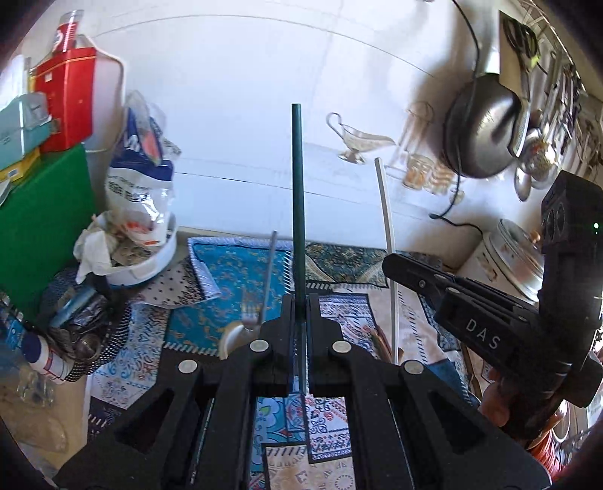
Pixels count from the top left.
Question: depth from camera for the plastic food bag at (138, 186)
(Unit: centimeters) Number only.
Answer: 26

